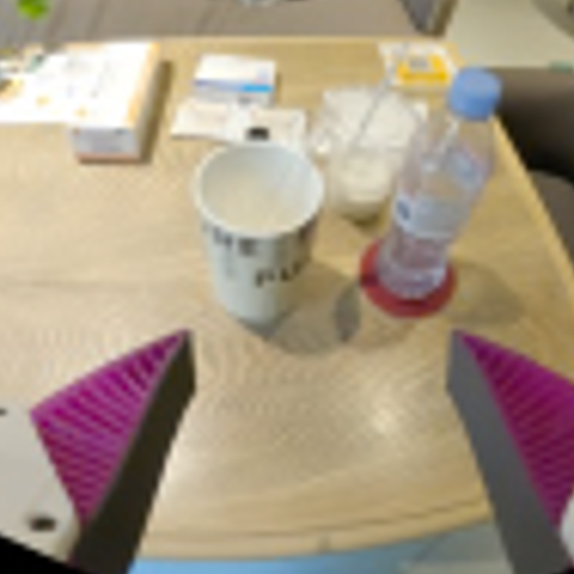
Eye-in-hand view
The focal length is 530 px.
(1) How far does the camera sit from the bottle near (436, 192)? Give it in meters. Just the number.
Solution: 0.34
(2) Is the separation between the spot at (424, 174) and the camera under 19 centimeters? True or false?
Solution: false
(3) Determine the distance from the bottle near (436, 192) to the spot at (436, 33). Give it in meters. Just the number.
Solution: 0.93
